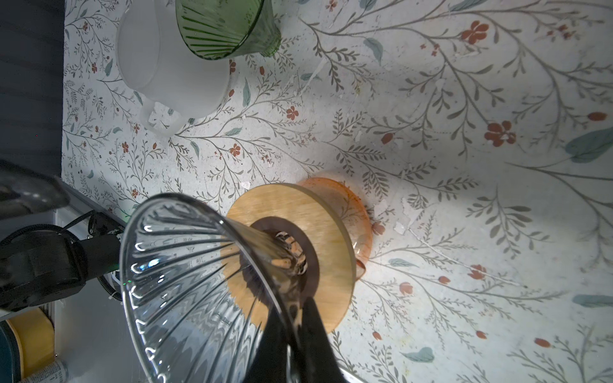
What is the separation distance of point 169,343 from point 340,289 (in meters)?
0.100

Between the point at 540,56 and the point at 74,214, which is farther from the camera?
the point at 74,214

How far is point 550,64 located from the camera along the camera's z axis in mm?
150

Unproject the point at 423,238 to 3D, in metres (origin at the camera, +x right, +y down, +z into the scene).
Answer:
(0.114, 0.043, 0.192)

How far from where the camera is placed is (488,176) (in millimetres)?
169

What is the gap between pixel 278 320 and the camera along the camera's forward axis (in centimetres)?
7.7

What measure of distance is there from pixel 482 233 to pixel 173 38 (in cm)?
31.4

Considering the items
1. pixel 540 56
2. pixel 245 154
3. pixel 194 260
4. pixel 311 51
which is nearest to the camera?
pixel 194 260

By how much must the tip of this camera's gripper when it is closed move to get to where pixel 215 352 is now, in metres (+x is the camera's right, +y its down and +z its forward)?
(-0.046, 0.040, 0.031)

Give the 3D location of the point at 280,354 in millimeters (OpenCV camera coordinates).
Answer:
(-5, 46, 63)

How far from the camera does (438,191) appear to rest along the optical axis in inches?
7.25

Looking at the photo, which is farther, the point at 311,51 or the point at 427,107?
the point at 311,51

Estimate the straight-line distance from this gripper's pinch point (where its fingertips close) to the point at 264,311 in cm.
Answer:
4.7

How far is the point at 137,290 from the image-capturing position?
11.5 cm

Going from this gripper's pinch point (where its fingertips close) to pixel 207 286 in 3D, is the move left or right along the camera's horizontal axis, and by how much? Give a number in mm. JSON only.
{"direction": "left", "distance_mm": 54}

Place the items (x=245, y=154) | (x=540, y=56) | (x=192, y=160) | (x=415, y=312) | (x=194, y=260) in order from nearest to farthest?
(x=194, y=260)
(x=540, y=56)
(x=415, y=312)
(x=245, y=154)
(x=192, y=160)

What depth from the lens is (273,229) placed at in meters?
0.139

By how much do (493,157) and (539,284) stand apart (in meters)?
0.095

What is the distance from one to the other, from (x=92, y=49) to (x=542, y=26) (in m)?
0.623

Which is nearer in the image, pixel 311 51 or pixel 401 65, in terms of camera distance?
pixel 401 65

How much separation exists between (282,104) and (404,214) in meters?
0.166

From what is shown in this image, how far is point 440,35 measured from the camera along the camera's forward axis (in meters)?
0.176

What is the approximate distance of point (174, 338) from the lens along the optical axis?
4.79 inches

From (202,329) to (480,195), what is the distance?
221 mm

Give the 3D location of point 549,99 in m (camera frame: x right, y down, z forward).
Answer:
(0.179, -0.058, 0.152)

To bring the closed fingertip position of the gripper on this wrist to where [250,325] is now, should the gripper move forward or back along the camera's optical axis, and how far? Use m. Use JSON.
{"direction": "forward", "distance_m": 0.038}

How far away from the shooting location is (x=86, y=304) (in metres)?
0.489
